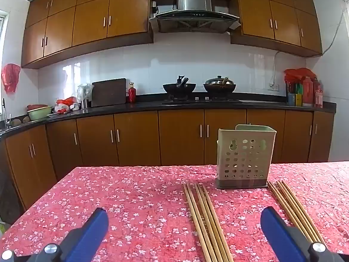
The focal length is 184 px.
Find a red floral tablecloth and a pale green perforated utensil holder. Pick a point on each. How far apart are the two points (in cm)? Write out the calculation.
Red floral tablecloth: at (141, 203), depth ~ 36.8 cm
Pale green perforated utensil holder: at (245, 157), depth ~ 39.3 cm
Difference across the image ~ 24.3 cm
Depth difference = 39.3 - 36.8 = 2.5 cm
Distance = sqrt(difference across the image**2 + depth difference**2) = sqrt(24.3**2 + 2.5**2) = 24.4 cm
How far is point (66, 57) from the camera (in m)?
1.558
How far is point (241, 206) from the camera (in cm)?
34.8
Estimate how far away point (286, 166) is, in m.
0.538
